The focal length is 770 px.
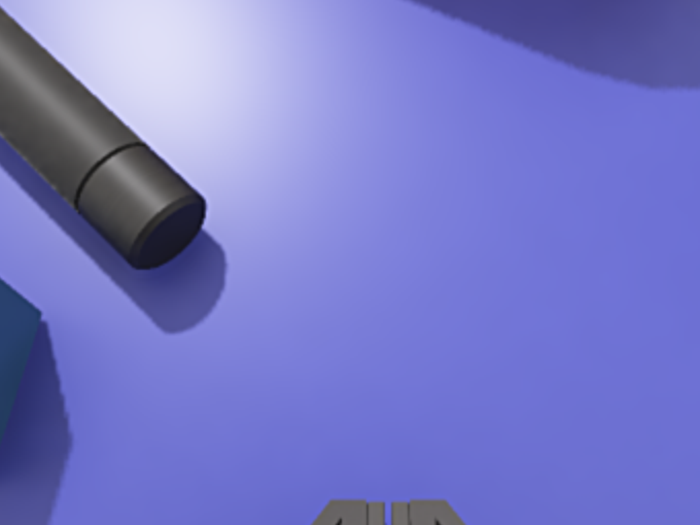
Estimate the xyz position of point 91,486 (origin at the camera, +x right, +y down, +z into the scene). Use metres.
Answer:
(-0.040, 0.034, 0.119)

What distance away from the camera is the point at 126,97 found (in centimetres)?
14.4

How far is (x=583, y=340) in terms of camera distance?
12.9 cm

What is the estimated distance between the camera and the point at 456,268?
133 mm

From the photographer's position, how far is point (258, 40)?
0.149 meters

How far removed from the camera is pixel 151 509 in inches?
4.66

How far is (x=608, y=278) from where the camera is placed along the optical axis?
132mm

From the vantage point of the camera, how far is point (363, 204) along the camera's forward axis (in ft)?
0.449

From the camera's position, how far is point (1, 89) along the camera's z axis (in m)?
0.126

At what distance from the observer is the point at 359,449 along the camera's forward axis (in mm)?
122
